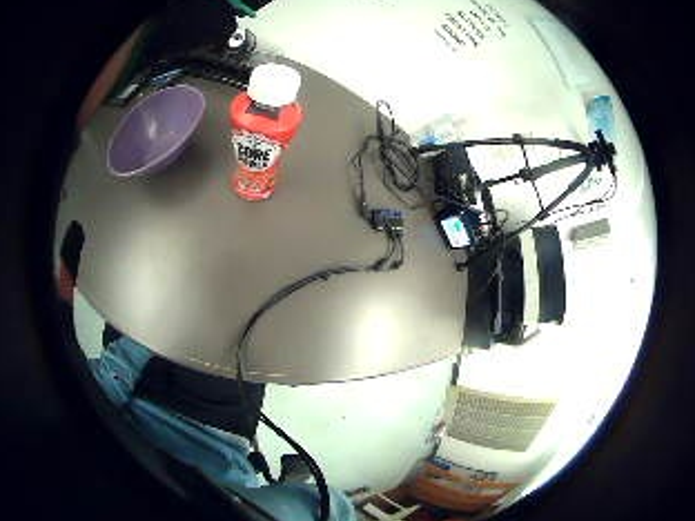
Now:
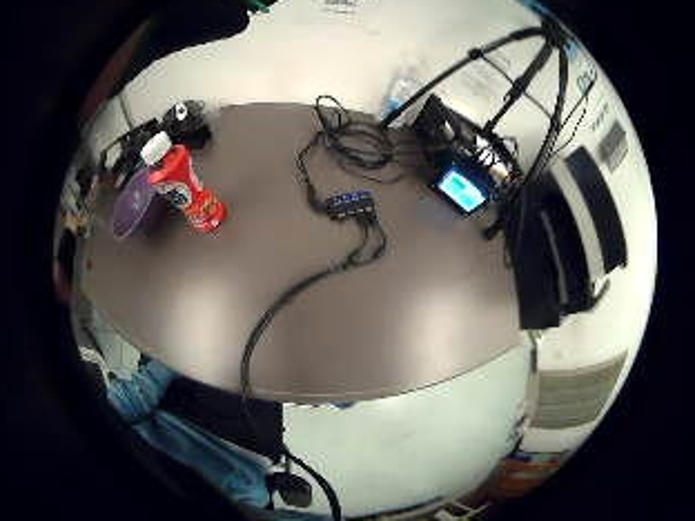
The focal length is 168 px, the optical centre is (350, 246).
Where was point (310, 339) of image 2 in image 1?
[343, 328]
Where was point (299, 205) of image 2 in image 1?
[345, 205]
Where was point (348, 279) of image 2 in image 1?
[375, 281]
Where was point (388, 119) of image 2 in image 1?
[423, 149]
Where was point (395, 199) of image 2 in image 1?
[411, 222]
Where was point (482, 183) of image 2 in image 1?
[471, 232]
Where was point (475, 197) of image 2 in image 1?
[463, 239]
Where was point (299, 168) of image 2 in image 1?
[355, 167]
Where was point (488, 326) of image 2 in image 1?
[444, 334]
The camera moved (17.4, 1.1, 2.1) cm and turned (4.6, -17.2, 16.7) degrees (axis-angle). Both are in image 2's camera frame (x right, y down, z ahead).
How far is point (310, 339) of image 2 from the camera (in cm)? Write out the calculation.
In image 1: (343, 328)
Lens distortion: too large to triangulate
Estimated depth ≈ 23.2 cm
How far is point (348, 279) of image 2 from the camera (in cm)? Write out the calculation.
In image 1: (375, 281)
Lens distortion: small
With the camera's turn undone = (375, 281) rotated by (-4.6, 17.2, -16.7) degrees = (444, 282)
Disparity in x = 444 - 348 = 96 px
Pixels from centre = 444 - 350 = 94 px
Depth = (focal length * move right - pixels from centre * move ahead) / disparity = (168 * 17.4 - 94 * 2.1) / 96 = (2923.2 - 197.4) / 96 = 2725.8 / 96 = 28.4 cm
